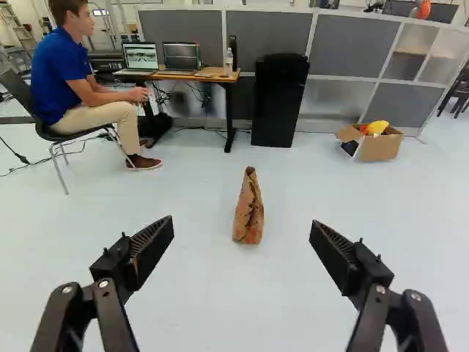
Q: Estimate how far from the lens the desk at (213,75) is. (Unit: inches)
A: About 55.3 inches from the camera.
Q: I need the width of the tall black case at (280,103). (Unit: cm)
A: Approximately 43.4 centimetres.
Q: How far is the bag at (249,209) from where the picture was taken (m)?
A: Somewhere near 0.919 metres.
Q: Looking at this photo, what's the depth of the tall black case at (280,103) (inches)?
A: 65.2 inches or so.
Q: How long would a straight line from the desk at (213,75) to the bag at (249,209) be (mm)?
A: I get 1140 millimetres.
